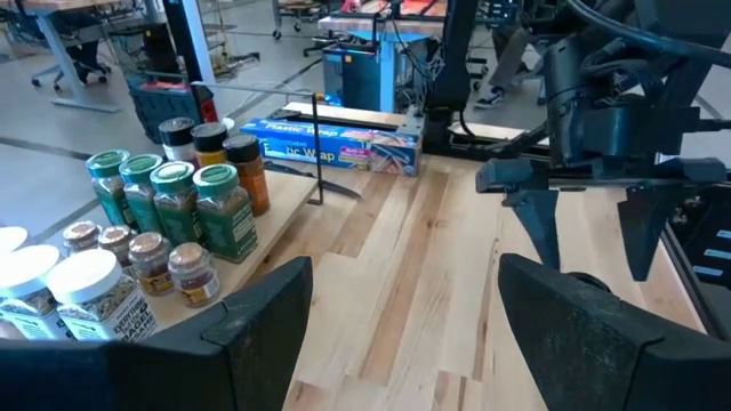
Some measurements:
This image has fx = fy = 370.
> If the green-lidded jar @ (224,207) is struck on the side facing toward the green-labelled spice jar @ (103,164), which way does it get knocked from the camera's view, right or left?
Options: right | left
right
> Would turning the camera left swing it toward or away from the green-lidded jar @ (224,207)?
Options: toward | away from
toward
